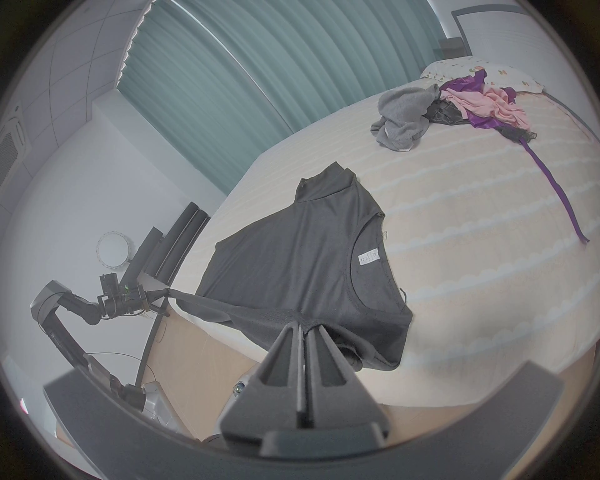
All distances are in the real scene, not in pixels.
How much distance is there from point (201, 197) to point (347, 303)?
277.5cm

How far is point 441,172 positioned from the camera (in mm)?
237

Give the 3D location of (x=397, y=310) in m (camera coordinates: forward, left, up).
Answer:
(0.173, -0.121, -0.087)

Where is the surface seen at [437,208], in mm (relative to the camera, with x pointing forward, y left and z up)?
(212, -225, 51)

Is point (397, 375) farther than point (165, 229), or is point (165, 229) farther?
point (165, 229)

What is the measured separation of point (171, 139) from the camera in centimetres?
173.5

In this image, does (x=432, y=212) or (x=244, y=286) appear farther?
(x=244, y=286)

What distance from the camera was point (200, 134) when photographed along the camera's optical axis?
1752mm

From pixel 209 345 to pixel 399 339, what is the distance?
1.279 metres

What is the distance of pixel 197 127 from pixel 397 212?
2538 mm

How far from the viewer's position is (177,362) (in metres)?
1.031

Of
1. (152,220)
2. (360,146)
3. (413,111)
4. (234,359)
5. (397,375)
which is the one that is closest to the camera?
(397,375)

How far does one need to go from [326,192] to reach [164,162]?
2.613 meters

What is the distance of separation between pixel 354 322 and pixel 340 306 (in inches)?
1.23

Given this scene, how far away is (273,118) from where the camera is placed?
1452mm

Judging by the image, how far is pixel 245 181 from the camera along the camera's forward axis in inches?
43.58

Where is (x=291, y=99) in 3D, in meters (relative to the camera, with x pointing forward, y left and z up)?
(1.245, 0.076, 1.336)

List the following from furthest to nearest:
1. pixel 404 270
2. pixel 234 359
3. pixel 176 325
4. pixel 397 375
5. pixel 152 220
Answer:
pixel 152 220
pixel 176 325
pixel 234 359
pixel 404 270
pixel 397 375

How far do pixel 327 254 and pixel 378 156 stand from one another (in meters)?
0.308

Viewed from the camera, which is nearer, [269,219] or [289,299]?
[289,299]

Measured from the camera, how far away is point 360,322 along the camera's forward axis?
0.189m

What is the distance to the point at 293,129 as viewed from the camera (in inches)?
59.27

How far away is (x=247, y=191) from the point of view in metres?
0.887
